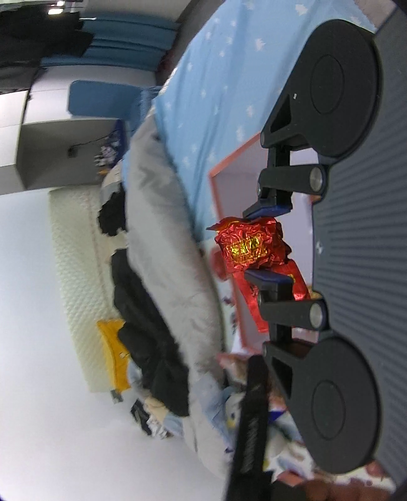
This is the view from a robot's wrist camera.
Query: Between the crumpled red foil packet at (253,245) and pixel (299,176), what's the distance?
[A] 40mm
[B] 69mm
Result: [B] 69mm
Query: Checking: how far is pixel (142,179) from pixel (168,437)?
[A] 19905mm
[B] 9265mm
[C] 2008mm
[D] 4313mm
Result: [C] 2008mm
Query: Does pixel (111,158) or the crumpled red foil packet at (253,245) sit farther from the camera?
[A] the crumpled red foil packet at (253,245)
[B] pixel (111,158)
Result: [B] pixel (111,158)
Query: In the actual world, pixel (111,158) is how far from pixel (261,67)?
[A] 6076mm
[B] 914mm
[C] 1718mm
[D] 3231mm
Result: [C] 1718mm
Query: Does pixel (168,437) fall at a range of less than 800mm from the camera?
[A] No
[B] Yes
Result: [A] No
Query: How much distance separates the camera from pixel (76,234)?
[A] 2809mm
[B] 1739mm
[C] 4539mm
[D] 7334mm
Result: [B] 1739mm
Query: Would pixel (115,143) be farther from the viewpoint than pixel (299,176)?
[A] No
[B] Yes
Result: [B] Yes
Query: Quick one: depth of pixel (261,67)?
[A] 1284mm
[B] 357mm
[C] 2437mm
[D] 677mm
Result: [B] 357mm
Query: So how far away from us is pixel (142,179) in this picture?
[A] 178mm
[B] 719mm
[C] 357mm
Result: [B] 719mm
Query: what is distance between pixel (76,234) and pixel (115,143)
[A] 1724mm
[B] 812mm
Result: [B] 812mm
